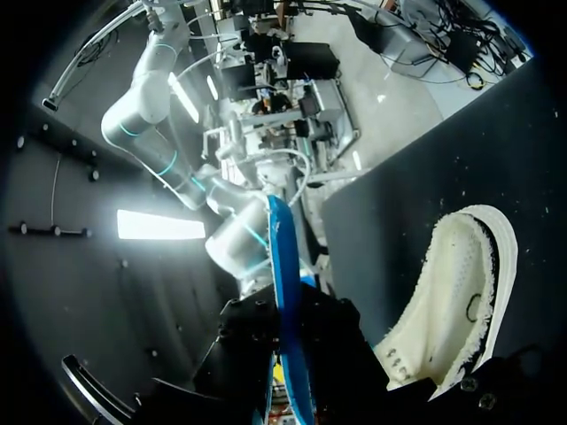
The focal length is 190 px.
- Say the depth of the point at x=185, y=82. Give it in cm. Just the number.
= 334.3
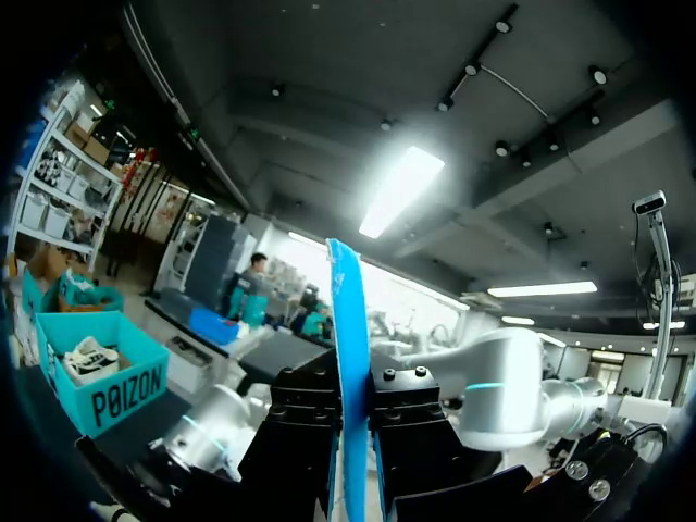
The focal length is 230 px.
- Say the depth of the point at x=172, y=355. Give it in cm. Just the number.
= 106.8
